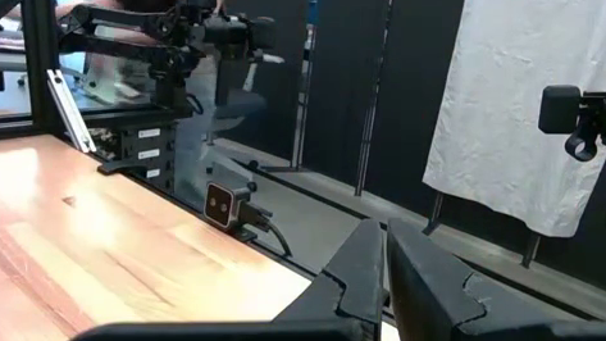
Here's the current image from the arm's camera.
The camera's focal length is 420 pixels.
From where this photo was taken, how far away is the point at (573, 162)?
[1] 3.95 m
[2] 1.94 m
2
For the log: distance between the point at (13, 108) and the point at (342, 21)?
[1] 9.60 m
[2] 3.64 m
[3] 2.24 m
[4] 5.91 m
3
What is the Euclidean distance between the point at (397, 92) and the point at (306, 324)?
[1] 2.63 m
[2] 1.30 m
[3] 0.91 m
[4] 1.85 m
1
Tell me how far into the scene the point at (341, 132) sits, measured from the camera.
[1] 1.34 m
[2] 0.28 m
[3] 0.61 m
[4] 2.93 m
4
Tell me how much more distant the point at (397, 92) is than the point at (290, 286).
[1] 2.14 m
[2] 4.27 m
1
